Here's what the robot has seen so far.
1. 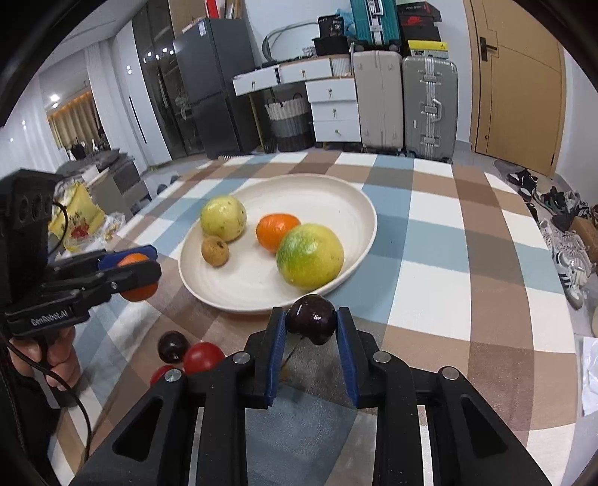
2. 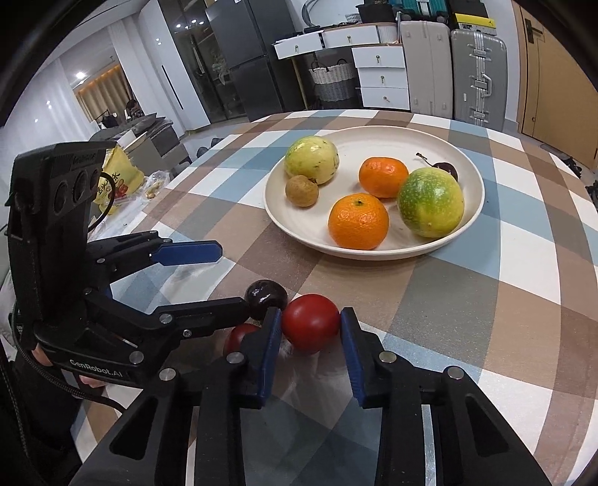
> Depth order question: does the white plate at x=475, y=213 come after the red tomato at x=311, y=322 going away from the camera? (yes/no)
yes
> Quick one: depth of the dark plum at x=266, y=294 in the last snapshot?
148 mm or so.
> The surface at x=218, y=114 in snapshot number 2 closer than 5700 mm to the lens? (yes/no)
yes
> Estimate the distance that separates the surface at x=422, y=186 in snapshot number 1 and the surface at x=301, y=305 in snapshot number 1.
Just about 278 mm.
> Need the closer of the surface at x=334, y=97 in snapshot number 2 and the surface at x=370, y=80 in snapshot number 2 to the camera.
The surface at x=370, y=80 in snapshot number 2 is closer to the camera.
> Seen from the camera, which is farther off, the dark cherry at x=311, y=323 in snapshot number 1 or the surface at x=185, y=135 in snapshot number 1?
I'd go with the surface at x=185, y=135 in snapshot number 1.
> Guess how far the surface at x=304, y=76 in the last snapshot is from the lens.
Maybe 1651 mm.
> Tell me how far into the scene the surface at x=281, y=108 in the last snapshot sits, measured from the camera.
That's 1876 mm.
